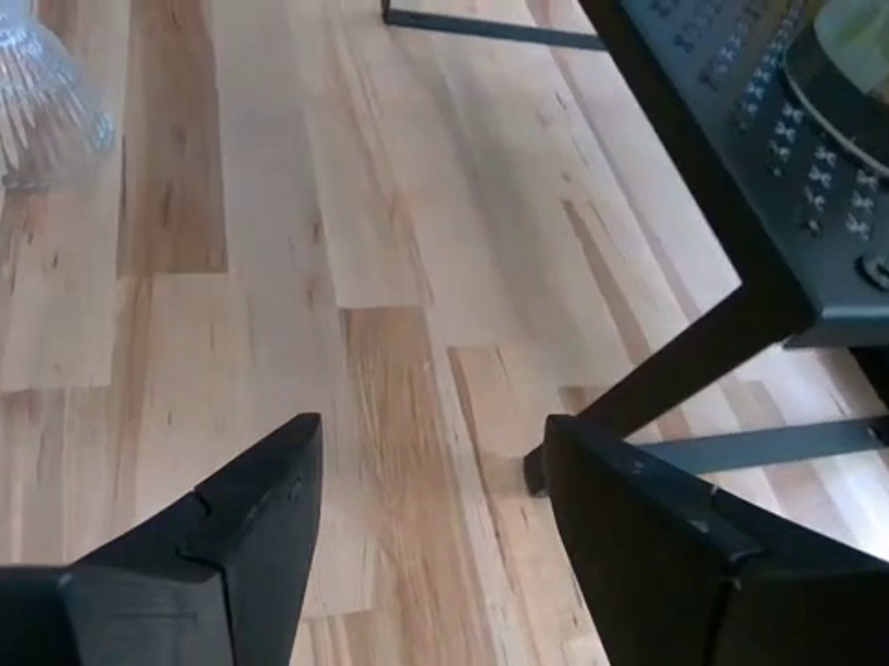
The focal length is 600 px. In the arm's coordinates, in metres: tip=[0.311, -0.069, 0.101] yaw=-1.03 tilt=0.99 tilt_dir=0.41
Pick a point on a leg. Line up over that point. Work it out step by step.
Leg: at (654, 372)
Spot straight below the gripper: (345, 581)
Gap right in the picture ≈ 0.069 m
Gap up in the picture ≈ 0.038 m
Picture right, in the arm's axes = (cos(yaw), sin(yaw)) = (cos(-1.03), sin(-1.03)) = (0.515, -0.857)
Picture up, in the arm's axes = (-sin(yaw), cos(yaw)) = (0.857, 0.515)
Move = gap right × picture right + gap up × picture up = 0.069 × (0.515, -0.857) + 0.038 × (0.857, 0.515) = (0.068, -0.040) m
New position = tip + move = (0.311, -0.069) + (0.068, -0.040) = (0.379, -0.109) m
Distance to move = √(0.068² + (-0.040)²) = 0.079 m
Lined up to begin with (within 0.02 m)? 0.079 ≥ 0.02, so no
